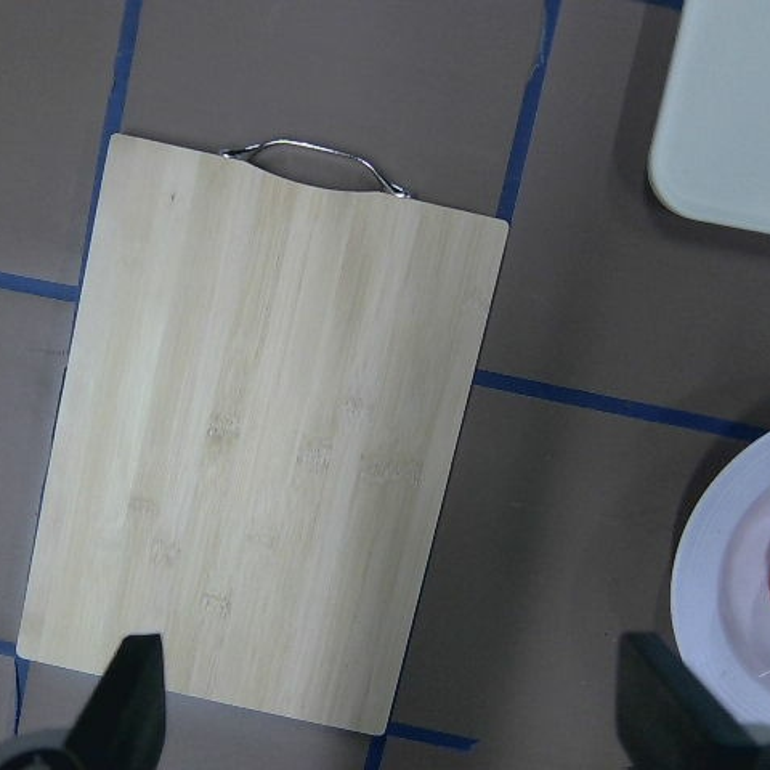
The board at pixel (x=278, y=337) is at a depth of 45 cm.
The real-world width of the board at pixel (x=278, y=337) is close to 24 cm.
